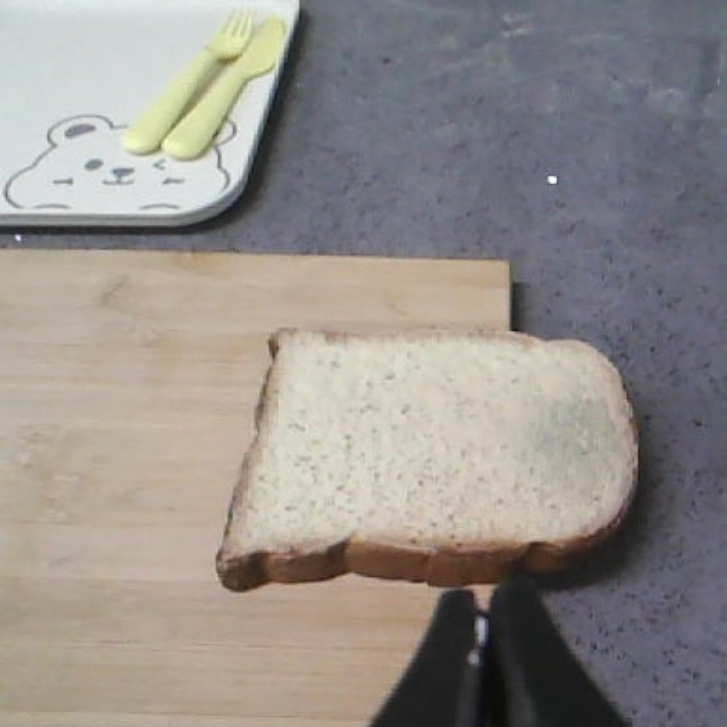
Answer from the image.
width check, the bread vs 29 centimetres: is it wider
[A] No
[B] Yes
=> A
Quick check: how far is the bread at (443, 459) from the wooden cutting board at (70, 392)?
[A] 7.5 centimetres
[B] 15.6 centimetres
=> B
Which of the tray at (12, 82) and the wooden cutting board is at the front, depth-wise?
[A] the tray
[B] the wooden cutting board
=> B
